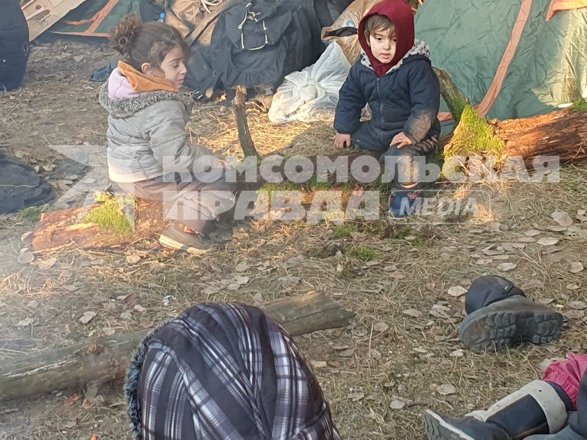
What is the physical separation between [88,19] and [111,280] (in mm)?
5959

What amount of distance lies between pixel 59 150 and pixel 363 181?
2567 mm

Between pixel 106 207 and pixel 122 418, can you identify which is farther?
pixel 106 207

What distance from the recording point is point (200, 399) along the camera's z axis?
142 cm

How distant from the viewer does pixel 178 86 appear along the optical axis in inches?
219

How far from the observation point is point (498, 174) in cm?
576

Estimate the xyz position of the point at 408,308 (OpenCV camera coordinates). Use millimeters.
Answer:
(596, 456, 4471)

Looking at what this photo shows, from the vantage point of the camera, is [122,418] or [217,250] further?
[217,250]

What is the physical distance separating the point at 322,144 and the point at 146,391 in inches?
201

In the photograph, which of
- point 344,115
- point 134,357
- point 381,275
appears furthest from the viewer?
point 344,115

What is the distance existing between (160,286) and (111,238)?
25.4 inches

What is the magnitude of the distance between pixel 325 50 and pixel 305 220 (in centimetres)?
256

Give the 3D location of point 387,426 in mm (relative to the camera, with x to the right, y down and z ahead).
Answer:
(390, 855, 3589)

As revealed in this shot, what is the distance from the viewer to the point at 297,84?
7.27 meters

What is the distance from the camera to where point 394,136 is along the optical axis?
5653mm

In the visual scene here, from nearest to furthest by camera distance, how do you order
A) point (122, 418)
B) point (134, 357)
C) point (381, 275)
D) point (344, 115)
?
point (134, 357) < point (122, 418) < point (381, 275) < point (344, 115)

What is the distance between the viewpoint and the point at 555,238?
16.6 feet

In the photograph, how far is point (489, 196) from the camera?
562 centimetres

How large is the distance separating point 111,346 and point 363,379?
1.14 meters

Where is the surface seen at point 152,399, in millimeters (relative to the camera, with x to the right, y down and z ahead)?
(-240, 304, 1473)

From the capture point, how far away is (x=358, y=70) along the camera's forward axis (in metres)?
5.78

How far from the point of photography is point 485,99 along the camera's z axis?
20.9ft

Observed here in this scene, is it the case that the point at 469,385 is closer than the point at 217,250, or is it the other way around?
the point at 469,385
